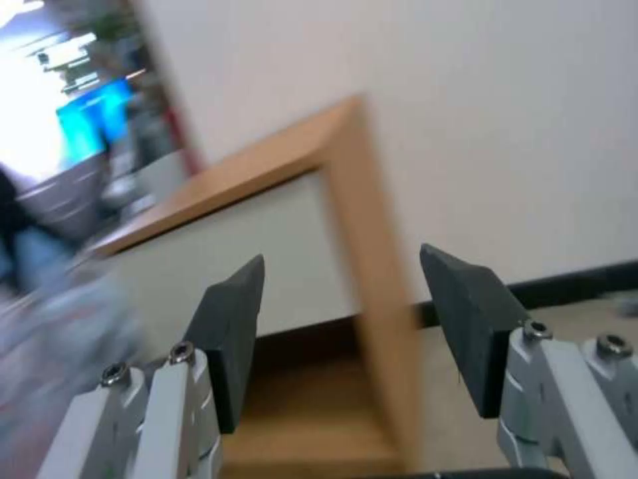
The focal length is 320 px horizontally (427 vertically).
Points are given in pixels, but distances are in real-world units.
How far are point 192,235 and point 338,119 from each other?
26.9cm

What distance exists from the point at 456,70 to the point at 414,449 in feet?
1.698

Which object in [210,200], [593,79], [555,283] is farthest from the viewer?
[555,283]

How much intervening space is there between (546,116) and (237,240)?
56.1cm

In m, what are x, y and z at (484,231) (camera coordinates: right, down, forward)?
(0.346, -0.018, 0.675)

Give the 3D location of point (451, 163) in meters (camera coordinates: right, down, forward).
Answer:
(0.263, -0.118, 0.643)

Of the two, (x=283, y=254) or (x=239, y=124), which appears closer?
(x=283, y=254)

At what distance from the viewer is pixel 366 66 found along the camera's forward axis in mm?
618

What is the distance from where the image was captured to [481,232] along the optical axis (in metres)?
0.678

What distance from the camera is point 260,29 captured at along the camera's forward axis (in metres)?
0.639

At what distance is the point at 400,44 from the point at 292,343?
1.844 feet

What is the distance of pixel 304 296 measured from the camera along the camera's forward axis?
1.392 ft

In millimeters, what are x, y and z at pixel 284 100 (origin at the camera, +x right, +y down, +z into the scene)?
(-74, -223, 679)

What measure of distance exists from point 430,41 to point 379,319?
0.380 m

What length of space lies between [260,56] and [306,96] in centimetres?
11.1

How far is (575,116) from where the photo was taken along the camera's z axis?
0.563 m

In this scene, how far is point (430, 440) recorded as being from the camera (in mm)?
581

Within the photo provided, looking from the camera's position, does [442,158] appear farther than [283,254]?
Yes

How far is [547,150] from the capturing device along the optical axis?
1.944ft

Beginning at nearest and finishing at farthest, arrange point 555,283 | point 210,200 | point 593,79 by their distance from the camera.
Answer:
point 210,200, point 593,79, point 555,283

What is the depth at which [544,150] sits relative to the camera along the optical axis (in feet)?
1.948

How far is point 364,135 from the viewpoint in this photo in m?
0.659

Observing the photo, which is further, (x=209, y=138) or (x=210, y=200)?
(x=209, y=138)
